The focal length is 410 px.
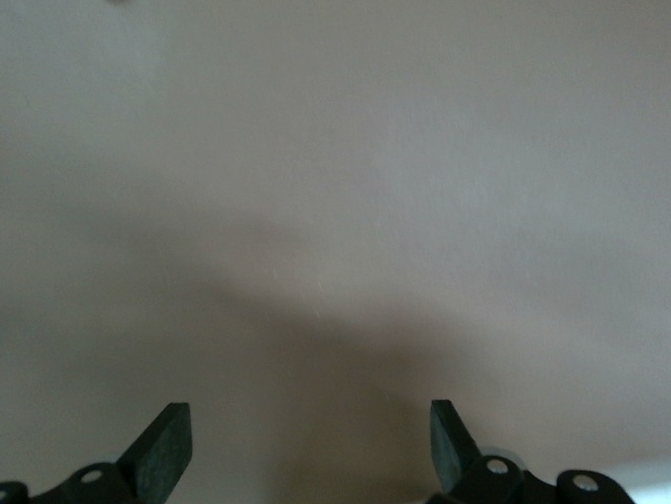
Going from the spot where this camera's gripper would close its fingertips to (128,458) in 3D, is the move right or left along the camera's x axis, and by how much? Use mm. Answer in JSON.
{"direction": "left", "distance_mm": 50}

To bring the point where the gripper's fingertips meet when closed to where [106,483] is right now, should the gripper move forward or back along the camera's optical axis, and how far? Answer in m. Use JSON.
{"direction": "back", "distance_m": 0.064}

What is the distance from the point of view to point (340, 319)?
0.329 m

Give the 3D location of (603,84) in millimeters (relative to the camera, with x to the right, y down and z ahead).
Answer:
(203, -132, 308)

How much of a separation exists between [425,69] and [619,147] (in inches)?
6.55

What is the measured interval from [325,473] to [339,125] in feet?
0.955

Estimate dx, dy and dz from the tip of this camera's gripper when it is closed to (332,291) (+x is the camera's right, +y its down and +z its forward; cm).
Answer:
(0.6, -3.4, 16.1)

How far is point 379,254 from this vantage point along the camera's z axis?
0.322 metres

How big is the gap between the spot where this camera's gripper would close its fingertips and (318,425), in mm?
198

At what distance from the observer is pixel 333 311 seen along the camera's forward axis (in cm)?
32.8

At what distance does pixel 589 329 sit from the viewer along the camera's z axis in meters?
0.342

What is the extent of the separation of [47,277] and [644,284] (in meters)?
0.482

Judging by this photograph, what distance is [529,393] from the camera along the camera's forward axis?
35.0 centimetres

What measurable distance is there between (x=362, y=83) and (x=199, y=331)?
9.01 inches

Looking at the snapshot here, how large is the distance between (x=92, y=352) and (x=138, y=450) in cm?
25.0

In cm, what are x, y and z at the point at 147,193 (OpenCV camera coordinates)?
(-14.4, -4.7, 30.5)

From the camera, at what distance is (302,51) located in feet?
0.963

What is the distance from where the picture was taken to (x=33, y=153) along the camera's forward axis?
0.969 ft

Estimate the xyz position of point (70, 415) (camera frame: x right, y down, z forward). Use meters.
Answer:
(-0.220, 0.130, 0.331)

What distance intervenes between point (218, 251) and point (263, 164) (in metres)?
0.075

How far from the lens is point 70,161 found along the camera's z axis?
29.8 centimetres

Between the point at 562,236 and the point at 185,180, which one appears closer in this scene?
the point at 185,180

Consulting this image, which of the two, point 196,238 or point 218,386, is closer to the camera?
point 196,238

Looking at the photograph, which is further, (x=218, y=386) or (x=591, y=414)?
(x=591, y=414)

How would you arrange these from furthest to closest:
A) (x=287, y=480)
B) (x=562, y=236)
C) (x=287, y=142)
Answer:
(x=287, y=480)
(x=562, y=236)
(x=287, y=142)

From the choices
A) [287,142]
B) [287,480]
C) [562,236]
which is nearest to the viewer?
[287,142]

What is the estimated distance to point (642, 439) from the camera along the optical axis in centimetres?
36.3
